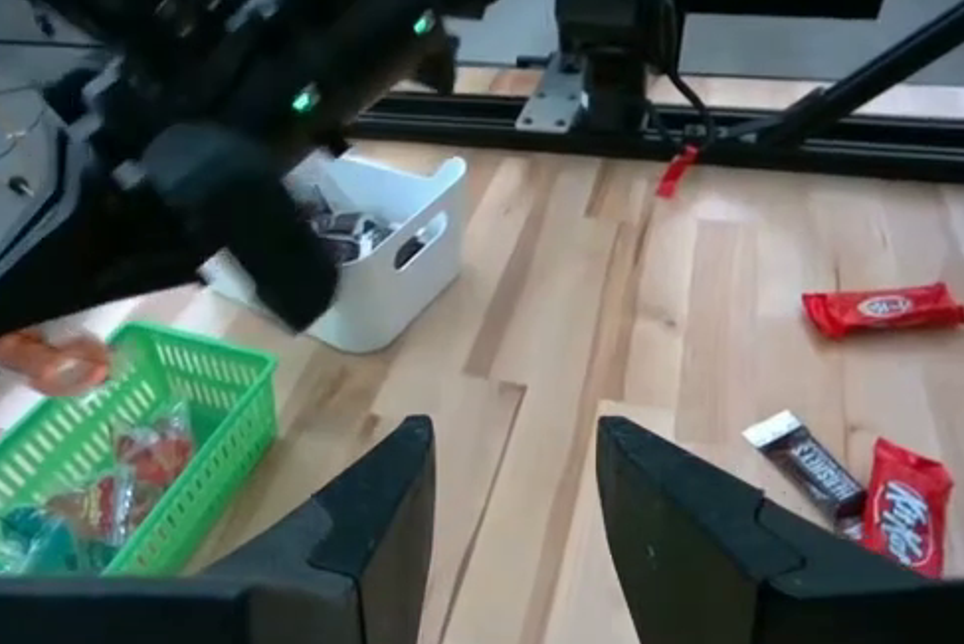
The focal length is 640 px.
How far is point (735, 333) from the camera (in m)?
0.406
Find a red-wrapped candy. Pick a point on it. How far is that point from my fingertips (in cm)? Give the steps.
Where the fingertips would meet: pixel (518, 443), depth: about 11.0 cm
Red-wrapped candy: pixel (921, 306), depth: about 38.9 cm
Forward = object depth - fingertip depth = 38.9 - 11.0 = 27.9 cm
Right of the fingertips: about 27.3 cm
Down from the fingertips: about -3.4 cm
Distance = sqrt(forward^2 + right^2 + down^2) = sqrt(27.9^2 + 27.3^2 + (-3.4)^2) = 39.2 cm
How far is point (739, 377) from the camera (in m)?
0.380
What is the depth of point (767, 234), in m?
0.474
